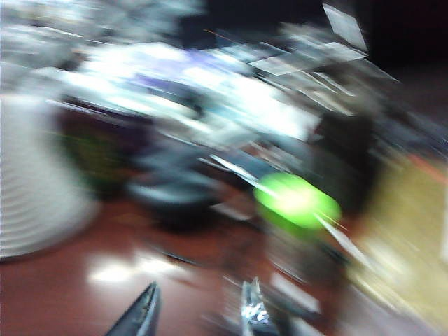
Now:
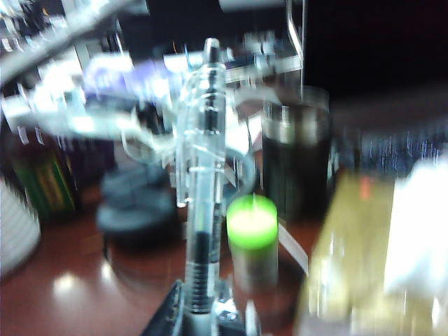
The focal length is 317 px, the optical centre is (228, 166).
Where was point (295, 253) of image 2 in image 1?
[348, 247]
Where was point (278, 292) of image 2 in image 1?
[327, 285]
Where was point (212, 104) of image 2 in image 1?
moved
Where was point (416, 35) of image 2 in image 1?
out of view
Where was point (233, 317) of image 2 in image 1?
on the gripper
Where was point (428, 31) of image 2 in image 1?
out of view
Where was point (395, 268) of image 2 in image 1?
out of view
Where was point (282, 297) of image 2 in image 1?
[331, 291]
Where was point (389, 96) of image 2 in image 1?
out of view
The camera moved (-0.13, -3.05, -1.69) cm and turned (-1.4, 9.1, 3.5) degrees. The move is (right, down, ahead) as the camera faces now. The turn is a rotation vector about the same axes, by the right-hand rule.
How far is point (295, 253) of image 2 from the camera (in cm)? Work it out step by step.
In image 1: (348, 247)
Lens distortion: small
Corrected for the turn = (348, 247) rotated by (1.4, -9.1, -3.5) degrees = (297, 230)
Shift in y = 230 − 253 = -23 px
Pixels from centre = 230 − 166 = 64 px
Depth = (focal length × move down − pixels from centre × move ahead) ÷ shift = (317 × (-3.05) − 64 × (-1.69)) ÷ (-23) = (-966.85 − (-108.16)) ÷ (-23) = -858.69 ÷ (-23) = 37.3 cm
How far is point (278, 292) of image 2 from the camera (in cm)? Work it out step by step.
In image 1: (327, 285)
Lens distortion: small
Corrected for the turn = (327, 285) rotated by (1.4, -9.1, -3.5) degrees = (280, 268)
Shift in y = 268 − 292 = -24 px
Pixels from centre = 268 − 166 = 102 px
Depth = (focal length × move down − pixels from centre × move ahead) ÷ shift = (317 × (-3.05) − 102 × (-1.69)) ÷ (-24) = (-966.85 − (-172.38)) ÷ (-24) = -794.47 ÷ (-24) = 33.1 cm
